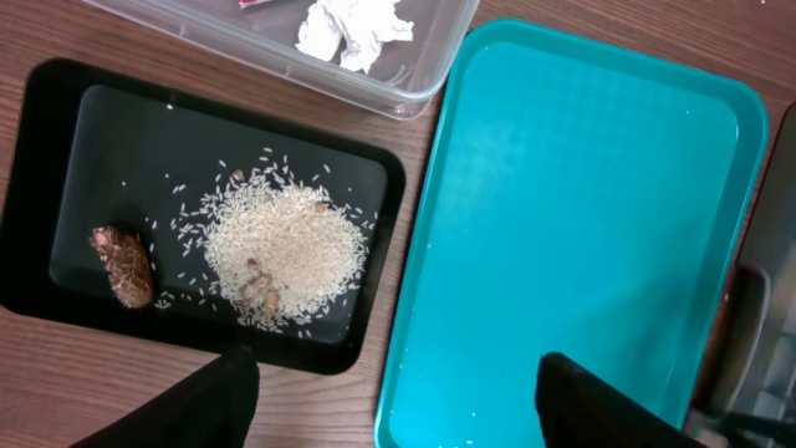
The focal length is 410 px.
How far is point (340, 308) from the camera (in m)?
0.355
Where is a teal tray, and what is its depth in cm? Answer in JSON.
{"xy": [598, 151], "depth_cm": 36.8}
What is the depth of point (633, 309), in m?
0.392
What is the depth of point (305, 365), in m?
0.344
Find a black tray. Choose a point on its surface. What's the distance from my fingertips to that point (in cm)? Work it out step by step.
Where the fingertips would meet: at (395, 368), depth: about 9.5 cm
Black tray: at (115, 130), depth: about 31.5 cm
Ahead = object depth - fingertip depth = 31.5 - 9.5 = 22.0 cm
Right of the fingertips: about -22.3 cm
Down from the fingertips: about -10.9 cm
Straight-line distance = sqrt(ahead^2 + right^2 + down^2) = sqrt(22.0^2 + (-22.3)^2 + (-10.9)^2) = 33.2 cm
